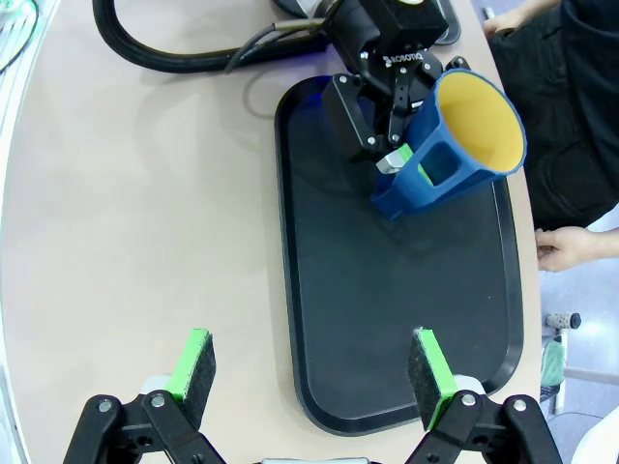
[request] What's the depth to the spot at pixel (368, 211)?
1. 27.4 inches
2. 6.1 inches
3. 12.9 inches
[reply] 3
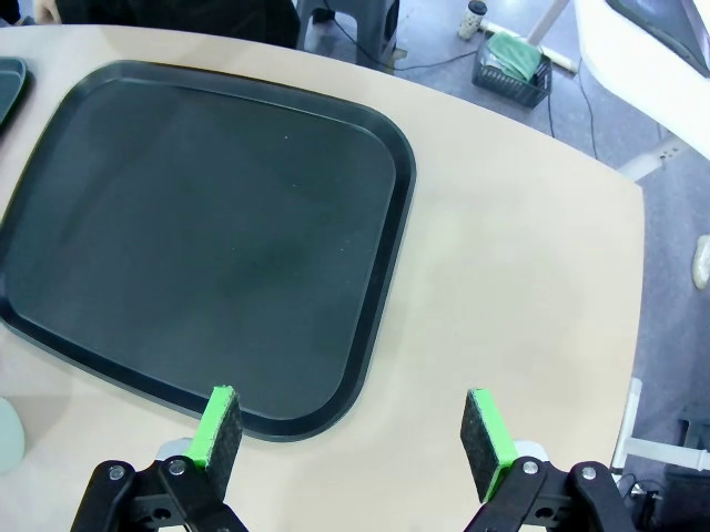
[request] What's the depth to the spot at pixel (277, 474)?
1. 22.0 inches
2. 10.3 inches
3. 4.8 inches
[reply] 2
